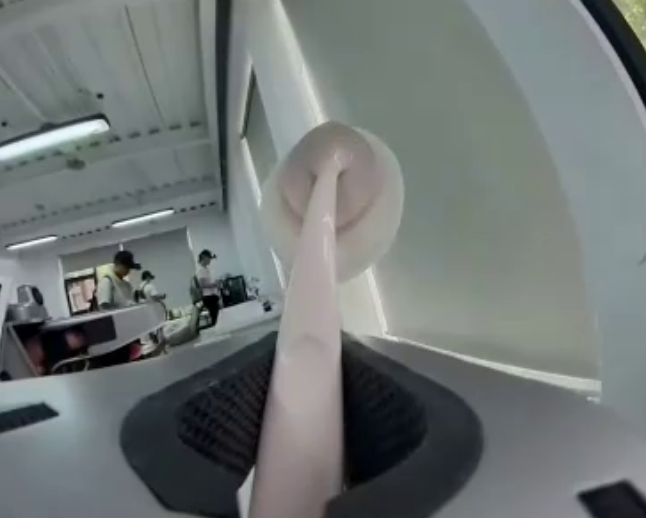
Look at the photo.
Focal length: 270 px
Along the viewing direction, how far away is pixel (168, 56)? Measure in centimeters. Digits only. 166
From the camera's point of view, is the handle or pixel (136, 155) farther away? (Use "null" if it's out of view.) pixel (136, 155)
